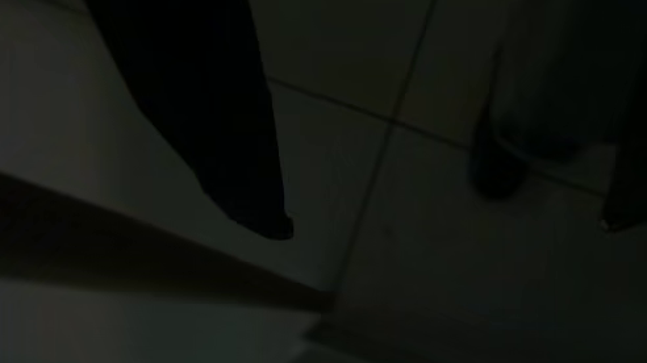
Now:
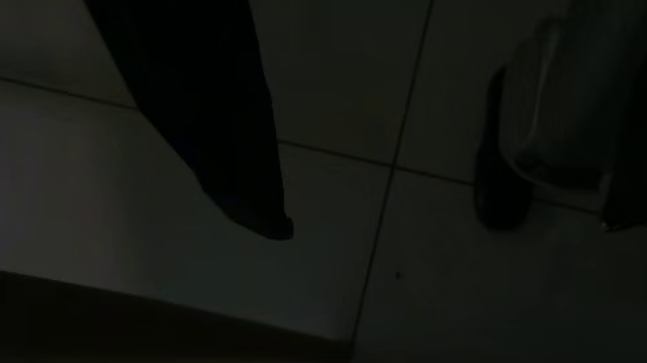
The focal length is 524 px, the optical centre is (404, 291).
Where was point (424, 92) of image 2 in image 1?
[432, 49]
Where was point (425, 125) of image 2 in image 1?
[430, 83]
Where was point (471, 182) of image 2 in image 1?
[469, 146]
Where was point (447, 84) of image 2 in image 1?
[457, 44]
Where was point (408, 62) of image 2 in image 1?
[420, 16]
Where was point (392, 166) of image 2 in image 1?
[391, 121]
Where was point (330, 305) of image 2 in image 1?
[316, 255]
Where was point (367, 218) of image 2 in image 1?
[361, 172]
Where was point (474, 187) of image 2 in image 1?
[471, 152]
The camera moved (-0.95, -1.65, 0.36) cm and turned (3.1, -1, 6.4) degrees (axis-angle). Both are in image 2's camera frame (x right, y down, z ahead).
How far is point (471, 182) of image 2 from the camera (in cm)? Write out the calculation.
Match in image 1: (469, 146)
Lens distortion: small
With the camera's turn undone = (469, 146) rotated by (-3.1, 1, -6.4) degrees = (463, 169)
Parallax in y = 169 - 182 = -13 px
Pixels from centre = 169 - 291 = -122 px
Depth = (focal length × move down - pixels from centre × move ahead) / parallax = (524 × (-1.65) - (-122) × 0.36) / (-13) = (-864.6 - (-43.92)) / (-13) = -820.68 / (-13) = 63.1 cm
